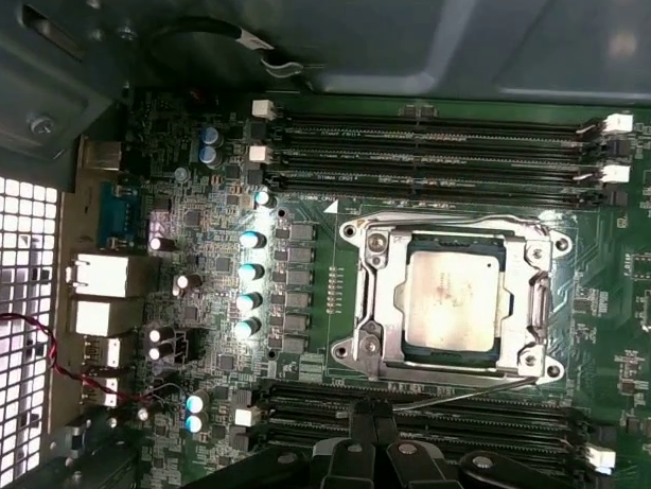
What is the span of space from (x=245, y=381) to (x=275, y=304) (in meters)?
0.039

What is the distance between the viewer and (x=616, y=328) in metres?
0.181

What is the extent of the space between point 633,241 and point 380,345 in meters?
0.120

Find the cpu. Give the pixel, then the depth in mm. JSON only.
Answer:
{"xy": [457, 298], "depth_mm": 180}

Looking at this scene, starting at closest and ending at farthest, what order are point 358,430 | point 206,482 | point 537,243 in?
1. point 206,482
2. point 358,430
3. point 537,243

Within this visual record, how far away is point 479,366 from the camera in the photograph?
18.3cm

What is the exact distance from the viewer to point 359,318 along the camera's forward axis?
0.616 feet

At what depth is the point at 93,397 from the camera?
186 millimetres

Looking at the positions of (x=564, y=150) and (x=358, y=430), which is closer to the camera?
(x=358, y=430)

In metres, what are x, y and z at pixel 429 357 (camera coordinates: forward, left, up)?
(0.186, -0.047, -0.051)

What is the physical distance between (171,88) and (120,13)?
0.060 m

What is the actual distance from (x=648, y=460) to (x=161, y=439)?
0.721ft

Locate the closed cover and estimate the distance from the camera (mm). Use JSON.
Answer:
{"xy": [376, 298], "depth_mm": 185}

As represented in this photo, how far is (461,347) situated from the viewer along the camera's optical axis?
17.9 centimetres

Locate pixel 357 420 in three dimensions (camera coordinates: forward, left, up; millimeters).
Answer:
(127, -10, -54)

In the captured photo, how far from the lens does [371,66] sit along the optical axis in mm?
178

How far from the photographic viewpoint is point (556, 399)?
182mm

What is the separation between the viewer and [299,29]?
0.152m

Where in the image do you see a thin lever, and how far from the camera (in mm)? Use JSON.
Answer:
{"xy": [468, 394], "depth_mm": 185}

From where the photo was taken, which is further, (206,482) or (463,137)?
(463,137)
